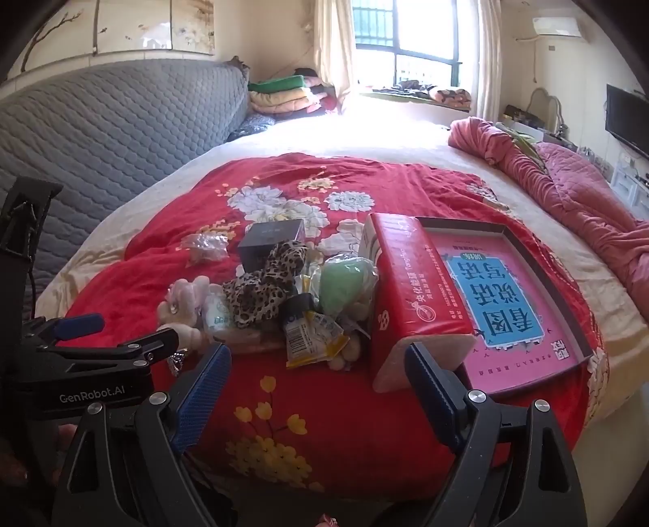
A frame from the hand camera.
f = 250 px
Operator: Guess how far point x=273, y=189 is from the lens.
Robot: Approx. 58.0 centimetres
Operator: closer to camera: point x=338, y=86 or point x=274, y=216?
Robot: Point x=274, y=216
Operator: Which would the camera see as farther away: point x=368, y=244 or point x=347, y=348?
Robot: Point x=368, y=244
Operator: Which is further into the scene, point x=166, y=421 or point x=275, y=461?
Robot: Point x=275, y=461
